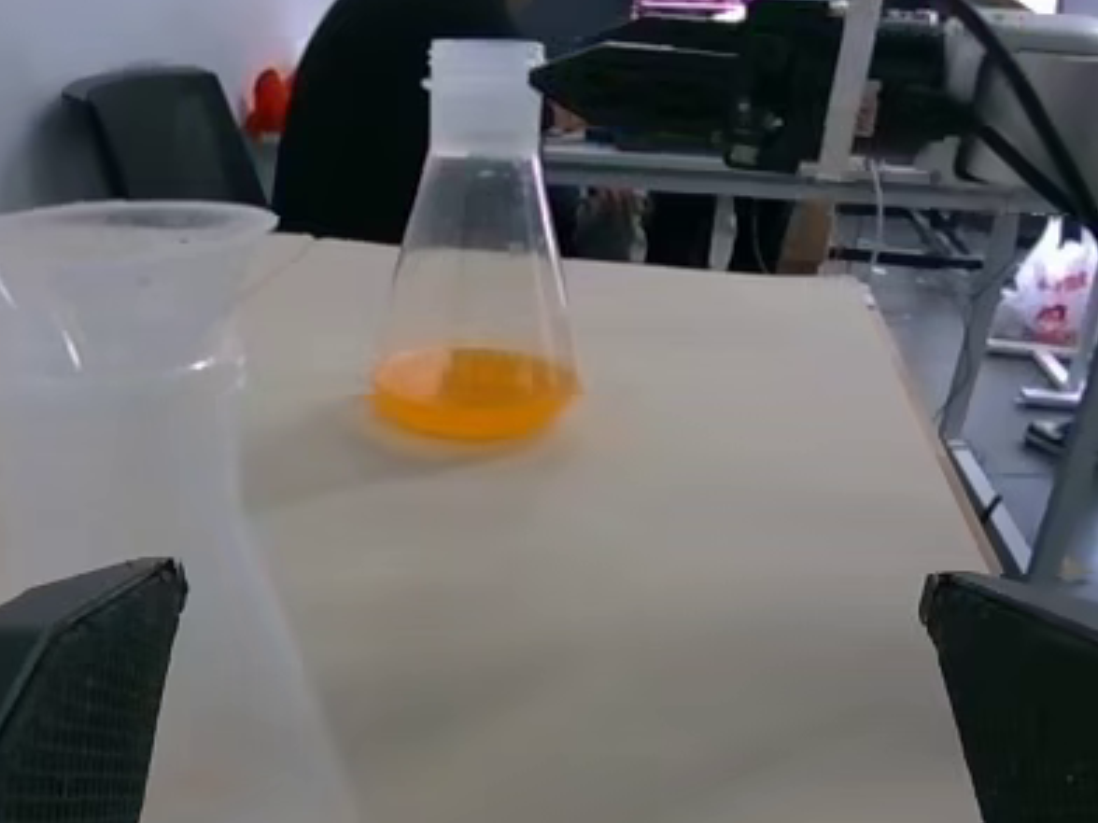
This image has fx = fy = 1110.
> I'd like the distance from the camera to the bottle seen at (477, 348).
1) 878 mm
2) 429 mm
2) 429 mm
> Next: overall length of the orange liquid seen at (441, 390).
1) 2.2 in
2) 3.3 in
2) 3.3 in
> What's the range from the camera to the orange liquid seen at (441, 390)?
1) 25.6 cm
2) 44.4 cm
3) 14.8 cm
2) 44.4 cm
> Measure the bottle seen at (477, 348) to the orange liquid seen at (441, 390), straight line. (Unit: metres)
0.025 m
